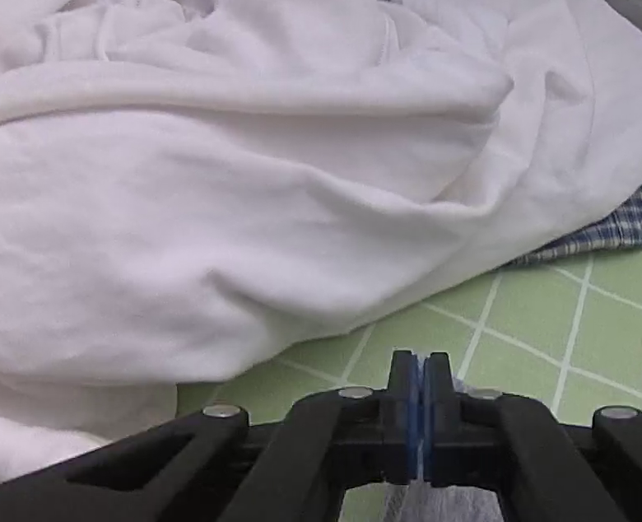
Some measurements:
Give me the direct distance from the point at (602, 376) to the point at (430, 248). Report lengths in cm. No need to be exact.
9 centimetres
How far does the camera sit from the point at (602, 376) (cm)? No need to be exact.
23 centimetres
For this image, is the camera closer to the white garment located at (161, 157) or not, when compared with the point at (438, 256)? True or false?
true
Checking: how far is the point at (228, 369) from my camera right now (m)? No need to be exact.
0.17 metres
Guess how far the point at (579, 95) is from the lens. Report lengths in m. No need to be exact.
0.25 metres
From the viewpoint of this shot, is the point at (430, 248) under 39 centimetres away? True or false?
true
